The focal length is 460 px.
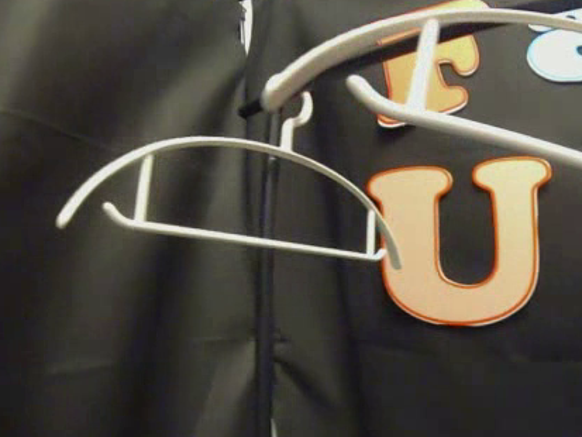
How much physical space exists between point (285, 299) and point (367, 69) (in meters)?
0.560

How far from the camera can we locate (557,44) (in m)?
0.664

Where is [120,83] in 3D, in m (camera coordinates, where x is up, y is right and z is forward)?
(0.270, -0.297, 0.714)

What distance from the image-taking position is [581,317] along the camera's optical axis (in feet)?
1.894

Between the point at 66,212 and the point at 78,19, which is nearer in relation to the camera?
the point at 66,212

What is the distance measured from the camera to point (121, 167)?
0.294m

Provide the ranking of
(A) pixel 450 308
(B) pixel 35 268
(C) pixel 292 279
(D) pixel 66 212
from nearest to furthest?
(D) pixel 66 212 → (B) pixel 35 268 → (A) pixel 450 308 → (C) pixel 292 279

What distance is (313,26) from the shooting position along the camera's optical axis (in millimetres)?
992

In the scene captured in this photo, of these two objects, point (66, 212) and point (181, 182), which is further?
point (181, 182)

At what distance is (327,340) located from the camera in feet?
2.751

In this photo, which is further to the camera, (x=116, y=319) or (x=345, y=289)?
(x=345, y=289)

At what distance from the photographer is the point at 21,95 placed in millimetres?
531

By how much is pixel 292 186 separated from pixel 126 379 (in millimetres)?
523

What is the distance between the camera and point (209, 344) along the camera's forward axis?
790 millimetres

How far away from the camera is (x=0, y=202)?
488mm

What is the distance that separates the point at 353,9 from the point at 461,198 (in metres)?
0.581

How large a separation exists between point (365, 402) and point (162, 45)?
0.886 metres

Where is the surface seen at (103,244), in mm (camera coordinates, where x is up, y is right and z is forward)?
(-38, -281, 633)

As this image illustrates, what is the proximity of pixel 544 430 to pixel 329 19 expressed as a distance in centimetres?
106.2

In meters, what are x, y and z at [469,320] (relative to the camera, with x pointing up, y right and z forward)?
(-0.187, 0.294, 0.681)

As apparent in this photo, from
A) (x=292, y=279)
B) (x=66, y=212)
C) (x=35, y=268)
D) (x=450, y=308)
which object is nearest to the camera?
(x=66, y=212)

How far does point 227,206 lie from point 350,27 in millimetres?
529

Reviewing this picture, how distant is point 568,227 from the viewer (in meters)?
0.616
